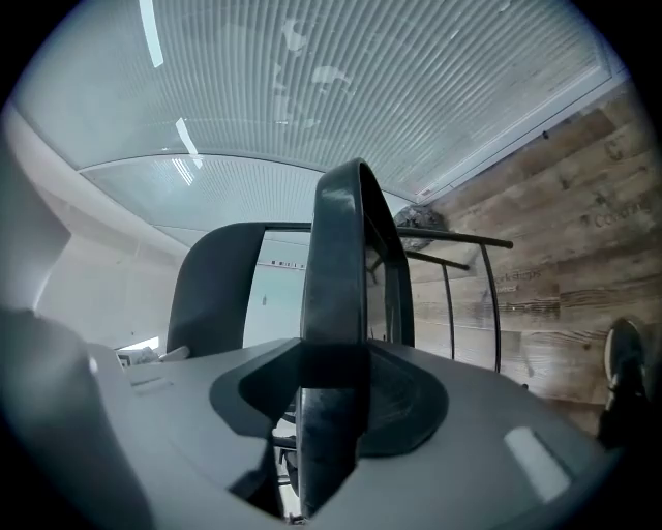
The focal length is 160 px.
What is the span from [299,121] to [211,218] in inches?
45.76

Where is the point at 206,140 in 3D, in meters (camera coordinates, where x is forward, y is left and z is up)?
(0.451, 0.523, 0.519)

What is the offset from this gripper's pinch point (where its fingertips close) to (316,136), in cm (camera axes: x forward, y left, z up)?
(38.3, 4.6, 52.8)

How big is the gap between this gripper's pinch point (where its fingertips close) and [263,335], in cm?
380.0

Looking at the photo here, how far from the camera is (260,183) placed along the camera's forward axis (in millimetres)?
744

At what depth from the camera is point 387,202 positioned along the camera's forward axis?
834 mm

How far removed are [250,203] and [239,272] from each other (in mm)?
806

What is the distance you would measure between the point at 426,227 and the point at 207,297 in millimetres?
936

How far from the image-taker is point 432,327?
2.392 feet

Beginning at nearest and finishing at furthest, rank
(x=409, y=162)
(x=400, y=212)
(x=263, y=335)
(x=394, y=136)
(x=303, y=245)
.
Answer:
(x=394, y=136), (x=409, y=162), (x=400, y=212), (x=303, y=245), (x=263, y=335)

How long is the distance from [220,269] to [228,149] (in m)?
0.60

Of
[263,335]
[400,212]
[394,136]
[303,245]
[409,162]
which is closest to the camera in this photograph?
[394,136]

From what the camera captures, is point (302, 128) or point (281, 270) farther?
point (281, 270)

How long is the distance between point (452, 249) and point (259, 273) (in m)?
3.72

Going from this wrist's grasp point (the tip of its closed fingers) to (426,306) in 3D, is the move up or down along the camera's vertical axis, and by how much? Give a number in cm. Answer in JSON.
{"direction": "down", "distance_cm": 19.6}

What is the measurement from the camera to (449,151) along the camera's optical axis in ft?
1.49

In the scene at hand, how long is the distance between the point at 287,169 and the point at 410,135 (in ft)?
1.75

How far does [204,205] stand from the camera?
927 millimetres

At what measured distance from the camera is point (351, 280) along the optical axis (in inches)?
3.98

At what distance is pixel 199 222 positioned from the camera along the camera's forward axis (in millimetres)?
1191

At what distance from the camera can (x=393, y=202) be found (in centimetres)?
83.1

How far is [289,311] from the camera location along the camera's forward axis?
3582 mm

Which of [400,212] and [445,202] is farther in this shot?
[400,212]

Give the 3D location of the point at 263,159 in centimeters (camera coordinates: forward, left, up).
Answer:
(59.0, 29.7, 45.8)

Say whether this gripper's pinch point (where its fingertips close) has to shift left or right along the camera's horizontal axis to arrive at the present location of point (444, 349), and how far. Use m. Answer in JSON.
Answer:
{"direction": "right", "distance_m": 0.587}

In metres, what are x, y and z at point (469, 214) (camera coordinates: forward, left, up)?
(0.554, -0.630, 0.219)
